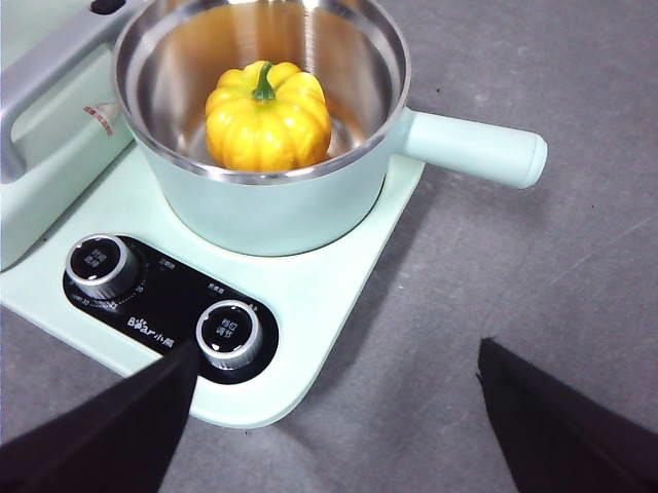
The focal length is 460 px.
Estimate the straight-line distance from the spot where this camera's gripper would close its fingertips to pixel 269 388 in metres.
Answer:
0.143

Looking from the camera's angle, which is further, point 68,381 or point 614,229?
point 614,229

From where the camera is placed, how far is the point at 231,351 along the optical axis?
0.244 m

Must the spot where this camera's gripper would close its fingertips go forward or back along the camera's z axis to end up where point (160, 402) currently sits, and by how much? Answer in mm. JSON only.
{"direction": "back", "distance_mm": 23}

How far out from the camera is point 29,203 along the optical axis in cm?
26.7

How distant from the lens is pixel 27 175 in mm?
266

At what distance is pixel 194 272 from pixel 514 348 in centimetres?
22.3

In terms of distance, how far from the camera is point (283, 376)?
0.256m

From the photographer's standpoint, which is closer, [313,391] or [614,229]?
[313,391]

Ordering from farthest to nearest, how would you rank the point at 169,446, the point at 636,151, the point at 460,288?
the point at 636,151
the point at 460,288
the point at 169,446

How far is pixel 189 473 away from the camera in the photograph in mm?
279

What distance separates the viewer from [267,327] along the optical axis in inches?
10.52

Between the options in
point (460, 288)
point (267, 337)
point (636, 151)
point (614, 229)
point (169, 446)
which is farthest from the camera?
point (636, 151)

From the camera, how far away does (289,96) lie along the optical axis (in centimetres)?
28.2

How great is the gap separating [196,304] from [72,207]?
4.22 inches

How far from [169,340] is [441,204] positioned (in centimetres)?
23.4

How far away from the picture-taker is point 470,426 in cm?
30.1

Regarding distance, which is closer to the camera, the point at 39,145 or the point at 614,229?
the point at 39,145

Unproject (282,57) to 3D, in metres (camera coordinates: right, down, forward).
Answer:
(-0.037, -0.126, 0.311)

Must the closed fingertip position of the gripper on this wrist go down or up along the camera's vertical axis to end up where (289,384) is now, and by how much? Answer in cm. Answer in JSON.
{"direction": "down", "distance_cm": 4.7}

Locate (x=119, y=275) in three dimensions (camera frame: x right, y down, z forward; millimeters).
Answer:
(-122, 17, 260)

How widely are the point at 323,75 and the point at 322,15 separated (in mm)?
37

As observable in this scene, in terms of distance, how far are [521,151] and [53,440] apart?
24.8cm

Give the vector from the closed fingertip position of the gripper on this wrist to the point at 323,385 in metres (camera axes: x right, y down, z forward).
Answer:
(-0.010, 0.064, 0.185)

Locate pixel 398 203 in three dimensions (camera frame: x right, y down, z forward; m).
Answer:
(0.042, -0.028, 0.315)

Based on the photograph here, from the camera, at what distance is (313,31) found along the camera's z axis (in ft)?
0.968
